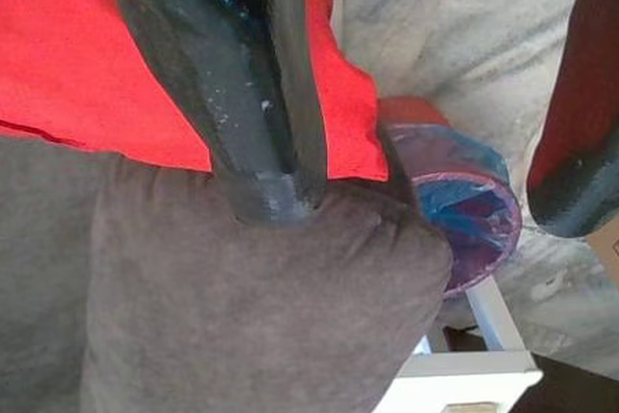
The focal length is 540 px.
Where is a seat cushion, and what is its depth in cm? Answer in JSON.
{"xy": [245, 344], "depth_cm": 38.7}
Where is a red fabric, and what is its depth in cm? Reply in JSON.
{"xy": [40, 57], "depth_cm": 27.0}
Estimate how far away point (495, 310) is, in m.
1.056
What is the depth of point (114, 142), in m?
0.301
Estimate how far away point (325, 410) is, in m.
0.453
